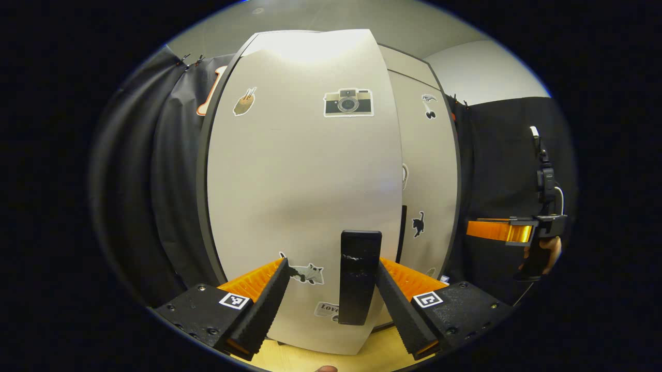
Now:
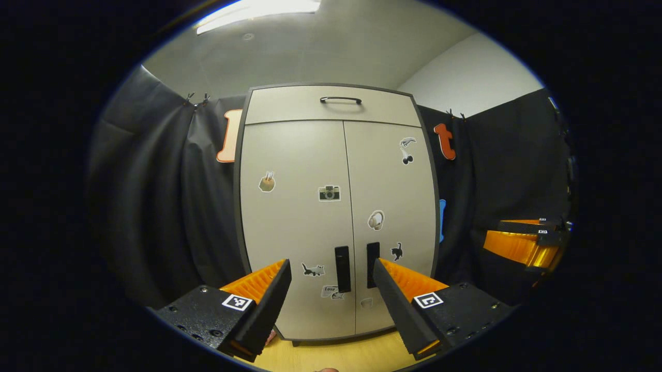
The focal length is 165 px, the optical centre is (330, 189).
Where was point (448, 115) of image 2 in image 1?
[452, 99]
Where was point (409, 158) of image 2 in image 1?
[432, 113]
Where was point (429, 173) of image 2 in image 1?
[450, 134]
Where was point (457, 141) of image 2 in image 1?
[460, 124]
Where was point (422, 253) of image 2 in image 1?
[442, 229]
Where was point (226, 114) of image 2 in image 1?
[218, 70]
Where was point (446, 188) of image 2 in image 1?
hidden
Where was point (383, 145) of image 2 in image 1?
[405, 93]
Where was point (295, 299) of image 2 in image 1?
hidden
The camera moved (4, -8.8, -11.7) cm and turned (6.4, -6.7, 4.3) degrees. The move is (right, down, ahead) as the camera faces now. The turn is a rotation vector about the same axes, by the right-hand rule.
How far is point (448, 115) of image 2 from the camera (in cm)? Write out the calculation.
Match in image 1: (452, 99)
Lens distortion: too large to triangulate
Estimated depth ~ 83.7 cm
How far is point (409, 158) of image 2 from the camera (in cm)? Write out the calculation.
Match in image 1: (432, 113)
Lens distortion: too large to triangulate
Estimated depth ~ 39.7 cm
